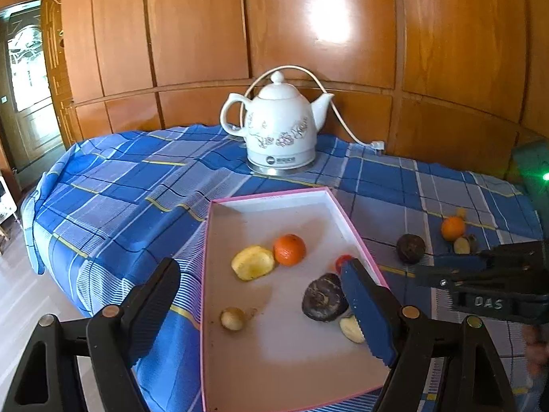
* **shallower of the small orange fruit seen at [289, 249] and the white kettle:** small orange fruit
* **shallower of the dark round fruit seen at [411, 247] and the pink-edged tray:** pink-edged tray
